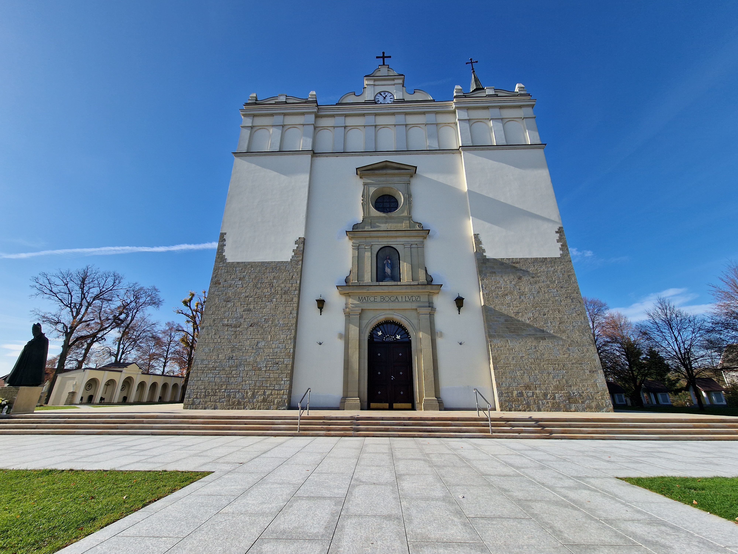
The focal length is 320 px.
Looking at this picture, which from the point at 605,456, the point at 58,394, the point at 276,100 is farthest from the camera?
the point at 58,394

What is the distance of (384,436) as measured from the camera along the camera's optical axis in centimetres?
758

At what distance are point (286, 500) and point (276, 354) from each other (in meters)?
8.31

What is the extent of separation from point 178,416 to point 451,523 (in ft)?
28.8

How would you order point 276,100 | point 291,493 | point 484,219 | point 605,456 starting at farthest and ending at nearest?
1. point 276,100
2. point 484,219
3. point 605,456
4. point 291,493

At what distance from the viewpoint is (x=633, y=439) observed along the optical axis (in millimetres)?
7305

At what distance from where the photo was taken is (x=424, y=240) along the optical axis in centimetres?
1290

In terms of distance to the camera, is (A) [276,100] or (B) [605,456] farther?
(A) [276,100]

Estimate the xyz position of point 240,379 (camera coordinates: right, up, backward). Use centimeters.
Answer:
(-440, -351, -1101)

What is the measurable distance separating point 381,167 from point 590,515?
13.0m

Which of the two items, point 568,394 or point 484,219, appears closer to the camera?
point 568,394

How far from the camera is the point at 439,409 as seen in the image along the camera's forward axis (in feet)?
34.6

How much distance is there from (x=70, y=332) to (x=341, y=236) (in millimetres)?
23348

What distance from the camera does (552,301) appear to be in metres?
11.6

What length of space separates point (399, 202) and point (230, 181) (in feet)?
24.4

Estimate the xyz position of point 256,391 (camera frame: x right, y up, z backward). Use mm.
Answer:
(-3810, -3866, -10883)

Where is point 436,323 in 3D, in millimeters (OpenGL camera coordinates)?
(2442, -1683, -11695)

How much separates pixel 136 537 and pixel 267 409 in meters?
8.59

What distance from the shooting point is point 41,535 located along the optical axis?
8.38 feet

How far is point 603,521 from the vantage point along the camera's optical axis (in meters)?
2.87

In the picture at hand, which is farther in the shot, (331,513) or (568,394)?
(568,394)

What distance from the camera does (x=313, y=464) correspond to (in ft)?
16.0

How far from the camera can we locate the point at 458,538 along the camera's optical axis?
2539 mm
